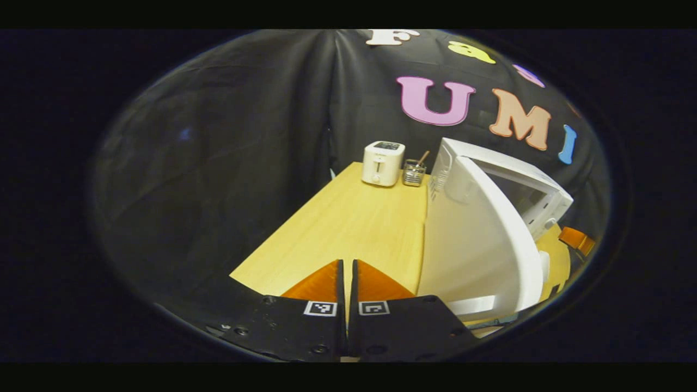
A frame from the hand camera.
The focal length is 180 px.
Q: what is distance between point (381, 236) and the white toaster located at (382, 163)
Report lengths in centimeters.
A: Approximately 28.3cm.
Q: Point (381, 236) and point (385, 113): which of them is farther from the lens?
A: Point (385, 113) is further.
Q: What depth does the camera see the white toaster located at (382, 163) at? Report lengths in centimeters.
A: Estimated at 56.8cm.
